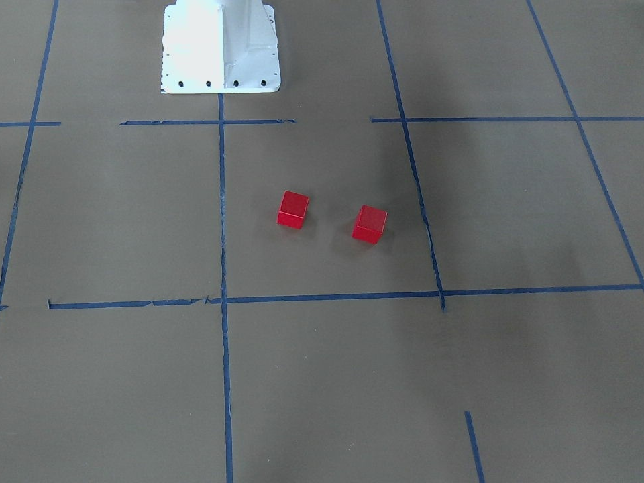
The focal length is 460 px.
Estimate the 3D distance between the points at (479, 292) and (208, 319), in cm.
50.3
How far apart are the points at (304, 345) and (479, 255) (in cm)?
38.8
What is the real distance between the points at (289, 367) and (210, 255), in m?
0.251
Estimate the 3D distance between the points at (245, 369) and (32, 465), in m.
0.359
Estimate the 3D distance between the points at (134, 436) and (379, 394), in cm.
40.7
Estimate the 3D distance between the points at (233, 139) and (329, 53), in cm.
34.1
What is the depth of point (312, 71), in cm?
106.9
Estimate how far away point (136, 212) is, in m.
0.899
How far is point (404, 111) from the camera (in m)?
1.031
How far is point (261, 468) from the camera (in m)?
0.725
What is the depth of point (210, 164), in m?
0.955
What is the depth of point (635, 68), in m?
1.126
